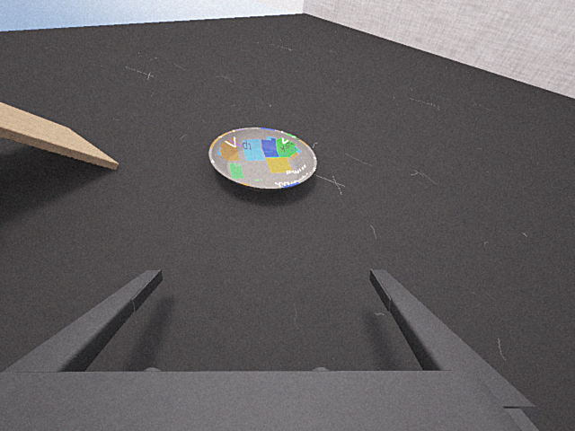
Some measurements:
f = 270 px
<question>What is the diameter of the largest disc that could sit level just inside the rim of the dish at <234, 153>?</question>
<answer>9 cm</answer>
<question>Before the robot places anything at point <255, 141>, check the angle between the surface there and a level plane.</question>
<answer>44 degrees</answer>
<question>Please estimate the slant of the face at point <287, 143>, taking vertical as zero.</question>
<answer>42 degrees</answer>
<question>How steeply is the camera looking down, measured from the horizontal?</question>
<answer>44 degrees</answer>
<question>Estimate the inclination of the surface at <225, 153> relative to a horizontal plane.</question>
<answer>44 degrees</answer>
